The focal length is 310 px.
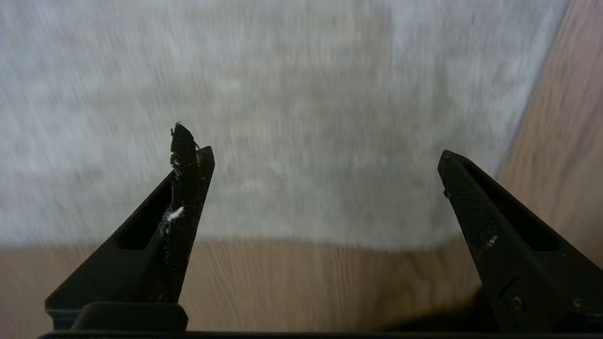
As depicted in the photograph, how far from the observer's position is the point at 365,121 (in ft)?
1.156

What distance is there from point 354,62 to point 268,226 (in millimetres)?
244

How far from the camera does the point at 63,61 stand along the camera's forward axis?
31.1 centimetres

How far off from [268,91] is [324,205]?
0.166 m

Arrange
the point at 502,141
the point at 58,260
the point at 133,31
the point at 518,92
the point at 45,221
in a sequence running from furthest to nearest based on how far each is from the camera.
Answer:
the point at 58,260
the point at 45,221
the point at 502,141
the point at 518,92
the point at 133,31

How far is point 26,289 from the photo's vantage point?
1.646 ft

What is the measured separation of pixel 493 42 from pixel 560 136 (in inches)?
6.95

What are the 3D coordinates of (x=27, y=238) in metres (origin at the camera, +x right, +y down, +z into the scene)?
(-0.396, 0.091, 0.439)

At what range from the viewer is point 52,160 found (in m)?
0.369

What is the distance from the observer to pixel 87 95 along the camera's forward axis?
1.083 ft

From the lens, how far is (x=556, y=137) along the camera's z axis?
38.9 centimetres

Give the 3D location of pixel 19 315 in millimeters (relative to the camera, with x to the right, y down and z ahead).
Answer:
(-494, 244, 534)

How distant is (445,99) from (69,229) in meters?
0.523

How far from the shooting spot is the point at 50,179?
38.3 centimetres

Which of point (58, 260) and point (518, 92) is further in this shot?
point (58, 260)

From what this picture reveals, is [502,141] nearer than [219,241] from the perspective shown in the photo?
Yes

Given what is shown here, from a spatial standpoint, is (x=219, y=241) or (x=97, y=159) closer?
(x=97, y=159)

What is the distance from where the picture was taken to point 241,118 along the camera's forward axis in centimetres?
34.9

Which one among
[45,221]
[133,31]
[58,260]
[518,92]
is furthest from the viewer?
[58,260]

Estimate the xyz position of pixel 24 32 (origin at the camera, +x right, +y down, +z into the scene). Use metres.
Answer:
(-0.270, -0.140, 0.296)

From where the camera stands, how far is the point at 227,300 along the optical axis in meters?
0.527

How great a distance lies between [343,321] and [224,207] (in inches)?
13.02

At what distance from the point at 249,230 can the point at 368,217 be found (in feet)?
0.551
